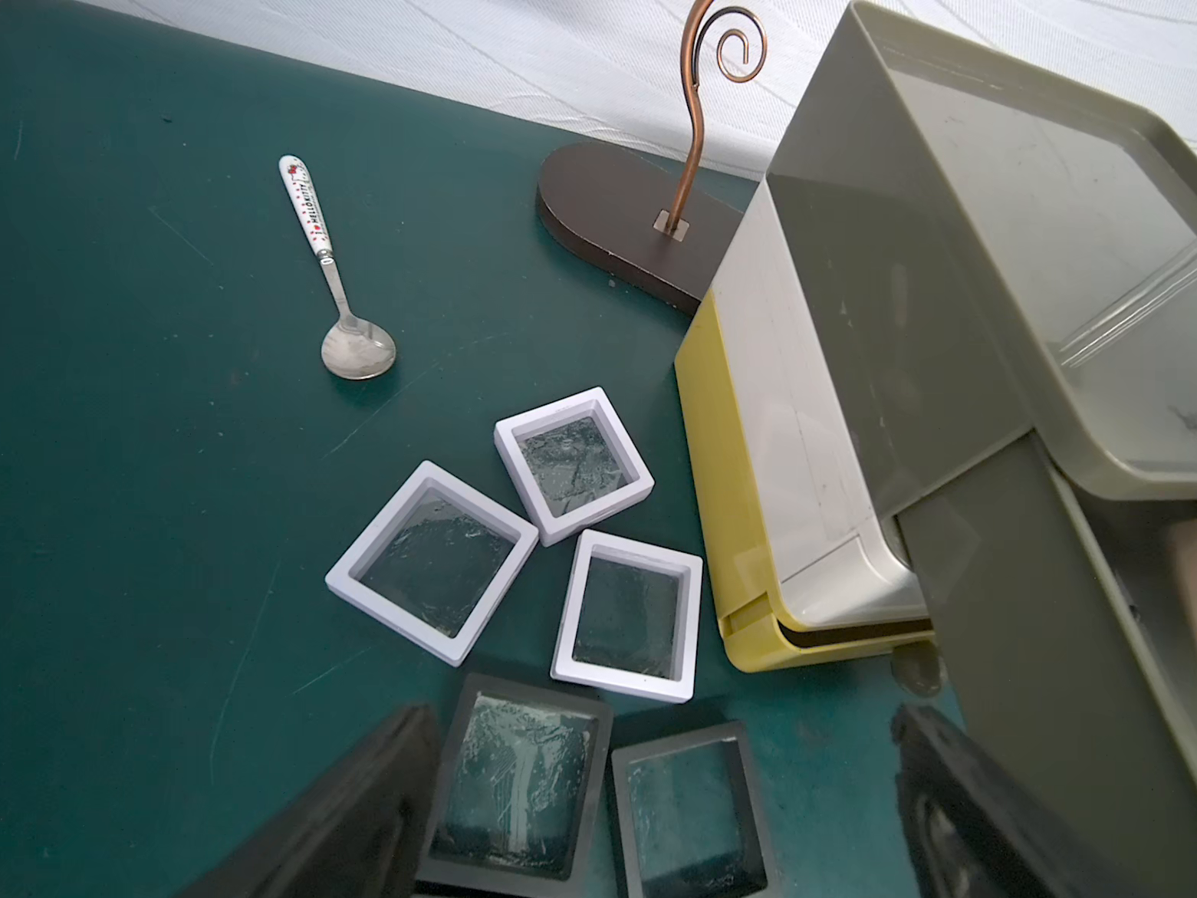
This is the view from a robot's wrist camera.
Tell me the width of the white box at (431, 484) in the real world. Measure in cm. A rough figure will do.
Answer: It measures about 7 centimeters.
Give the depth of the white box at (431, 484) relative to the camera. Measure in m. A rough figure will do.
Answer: It's roughly 0.26 meters from the lens.
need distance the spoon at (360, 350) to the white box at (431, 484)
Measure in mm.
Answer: About 85 millimeters, straight-line.
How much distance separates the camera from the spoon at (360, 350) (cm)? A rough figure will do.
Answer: Depth: 28 centimeters.
